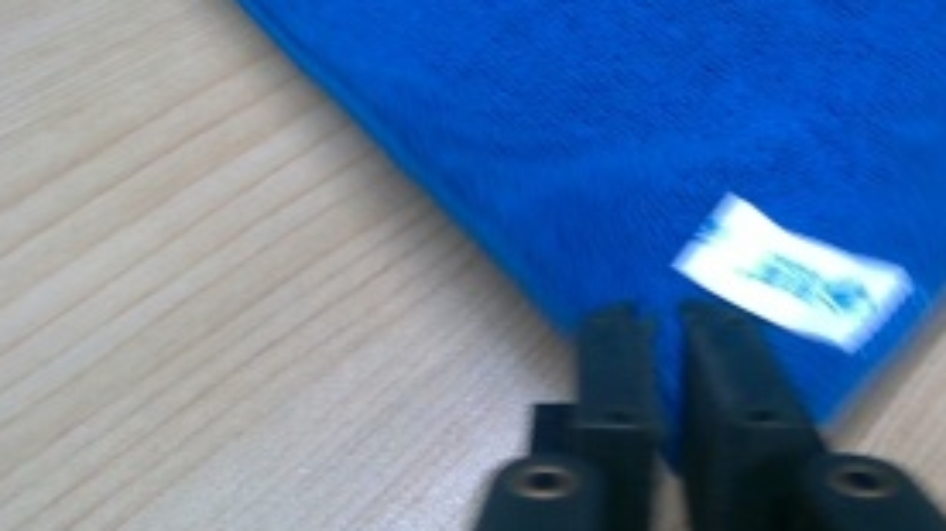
What's the real length of the small white label at 790,272, longest dimension?
A) 1.8 cm
B) 3.7 cm
=> B)
